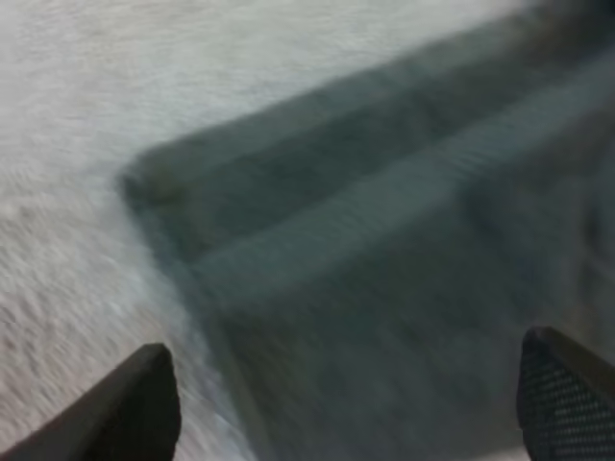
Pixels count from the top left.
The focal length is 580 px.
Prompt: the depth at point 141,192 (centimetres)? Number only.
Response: 22.7

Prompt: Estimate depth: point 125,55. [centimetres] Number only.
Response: 23.6

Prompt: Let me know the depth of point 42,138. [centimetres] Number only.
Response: 21.6

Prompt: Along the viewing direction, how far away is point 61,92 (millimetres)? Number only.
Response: 223

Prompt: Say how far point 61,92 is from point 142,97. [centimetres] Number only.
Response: 3.0

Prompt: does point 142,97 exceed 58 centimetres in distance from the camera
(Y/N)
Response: N

